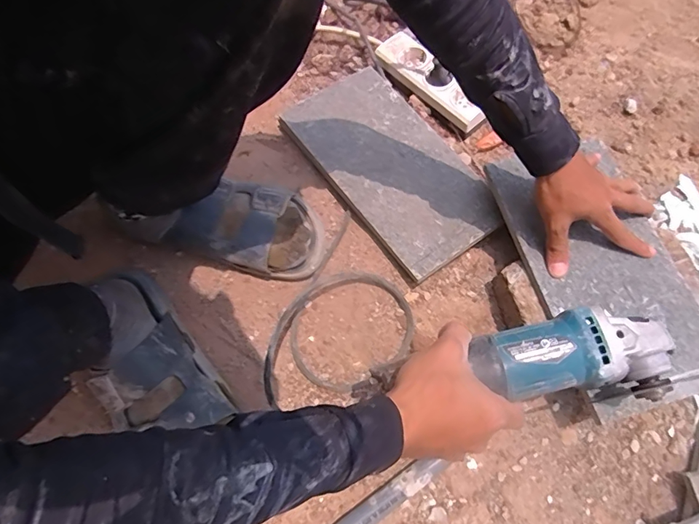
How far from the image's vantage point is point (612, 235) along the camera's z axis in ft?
1.47

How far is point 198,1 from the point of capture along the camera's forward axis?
0.734ft

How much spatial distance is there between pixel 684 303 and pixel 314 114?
492 millimetres

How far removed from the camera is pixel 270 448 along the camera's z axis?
0.26 metres

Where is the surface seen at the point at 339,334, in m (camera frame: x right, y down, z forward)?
(-0.010, 0.082, 0.511)

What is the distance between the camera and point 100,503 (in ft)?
0.70

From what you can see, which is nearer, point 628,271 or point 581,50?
point 628,271

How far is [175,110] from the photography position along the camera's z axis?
0.32 m

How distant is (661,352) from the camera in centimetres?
34.1

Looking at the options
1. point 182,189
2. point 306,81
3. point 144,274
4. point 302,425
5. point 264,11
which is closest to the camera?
point 264,11

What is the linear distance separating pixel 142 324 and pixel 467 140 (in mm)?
462

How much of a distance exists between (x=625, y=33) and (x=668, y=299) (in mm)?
444

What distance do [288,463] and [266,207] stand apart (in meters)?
0.33

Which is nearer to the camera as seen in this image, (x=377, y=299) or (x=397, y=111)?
(x=377, y=299)

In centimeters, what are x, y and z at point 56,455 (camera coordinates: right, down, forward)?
(-14.1, 9.4, 23.0)

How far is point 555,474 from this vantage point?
0.44m

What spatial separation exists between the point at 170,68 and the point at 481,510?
460mm

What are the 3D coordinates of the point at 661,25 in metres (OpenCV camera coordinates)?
(0.463, -0.351, 0.627)

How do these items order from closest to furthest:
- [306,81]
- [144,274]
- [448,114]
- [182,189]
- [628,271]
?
[182,189] < [628,271] < [144,274] < [448,114] < [306,81]

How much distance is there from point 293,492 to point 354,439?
0.141ft

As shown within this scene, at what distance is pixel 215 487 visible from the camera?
0.777 ft

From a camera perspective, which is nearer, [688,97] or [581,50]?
[688,97]

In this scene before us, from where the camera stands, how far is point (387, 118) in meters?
0.60
